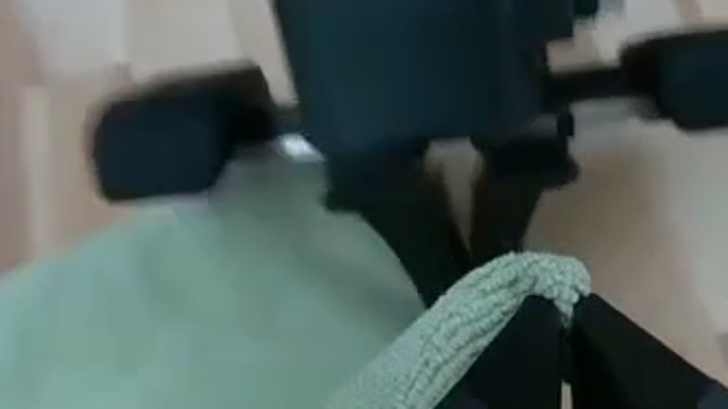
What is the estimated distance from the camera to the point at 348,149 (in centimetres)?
14.5

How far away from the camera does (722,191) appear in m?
0.228

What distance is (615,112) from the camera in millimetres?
196

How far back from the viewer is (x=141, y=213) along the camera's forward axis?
0.279 metres

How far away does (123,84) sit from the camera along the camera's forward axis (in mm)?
302

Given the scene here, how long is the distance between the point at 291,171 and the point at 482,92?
5.58 inches

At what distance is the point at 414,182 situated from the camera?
0.642 ft

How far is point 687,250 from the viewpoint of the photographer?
0.737ft

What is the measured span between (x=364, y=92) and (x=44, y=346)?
0.601 feet

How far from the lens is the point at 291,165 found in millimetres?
268

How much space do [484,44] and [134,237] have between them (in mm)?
182

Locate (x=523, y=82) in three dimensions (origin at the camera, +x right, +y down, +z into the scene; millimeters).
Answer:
(31, -24, 135)

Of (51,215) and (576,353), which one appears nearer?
(576,353)

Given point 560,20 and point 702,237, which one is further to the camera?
point 702,237

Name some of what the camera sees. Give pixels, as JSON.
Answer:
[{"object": "towel", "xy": [521, 283]}]

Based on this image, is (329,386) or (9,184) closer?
(329,386)

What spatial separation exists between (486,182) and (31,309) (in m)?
0.176

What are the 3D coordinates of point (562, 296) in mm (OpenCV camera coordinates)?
(30, 14, 102)
